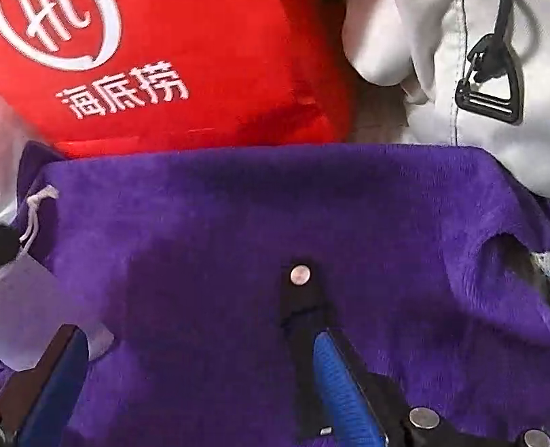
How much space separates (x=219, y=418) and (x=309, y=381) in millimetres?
49

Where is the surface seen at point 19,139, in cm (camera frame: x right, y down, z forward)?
(-21.7, -7.4, 30.6)

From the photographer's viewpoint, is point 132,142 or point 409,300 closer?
point 409,300

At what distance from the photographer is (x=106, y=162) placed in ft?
0.92

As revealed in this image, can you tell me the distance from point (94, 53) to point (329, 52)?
0.13 metres

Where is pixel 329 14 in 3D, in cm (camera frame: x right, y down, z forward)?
(3.4, -11.6, 21.4)

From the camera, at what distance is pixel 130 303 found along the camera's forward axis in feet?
0.82

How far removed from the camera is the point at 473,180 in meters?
0.18

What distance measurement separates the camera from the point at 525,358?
0.13 metres

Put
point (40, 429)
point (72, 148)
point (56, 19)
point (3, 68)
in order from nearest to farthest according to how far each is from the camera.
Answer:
point (40, 429) → point (56, 19) → point (3, 68) → point (72, 148)

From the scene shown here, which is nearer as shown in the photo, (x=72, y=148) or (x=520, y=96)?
(x=520, y=96)

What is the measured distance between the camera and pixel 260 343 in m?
0.21

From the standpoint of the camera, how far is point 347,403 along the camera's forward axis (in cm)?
9.1

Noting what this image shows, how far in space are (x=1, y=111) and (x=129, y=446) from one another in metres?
0.29

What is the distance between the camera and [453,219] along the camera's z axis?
0.608 ft

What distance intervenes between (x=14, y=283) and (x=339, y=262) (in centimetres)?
17.1

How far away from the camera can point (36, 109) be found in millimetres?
256

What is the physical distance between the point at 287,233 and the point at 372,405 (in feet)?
0.52

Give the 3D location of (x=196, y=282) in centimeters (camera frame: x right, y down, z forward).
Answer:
(-4.6, 3.5, 24.3)

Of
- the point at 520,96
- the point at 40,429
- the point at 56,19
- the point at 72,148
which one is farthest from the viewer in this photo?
the point at 72,148

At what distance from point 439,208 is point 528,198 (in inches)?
1.83

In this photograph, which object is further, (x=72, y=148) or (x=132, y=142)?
(x=72, y=148)

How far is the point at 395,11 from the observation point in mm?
179
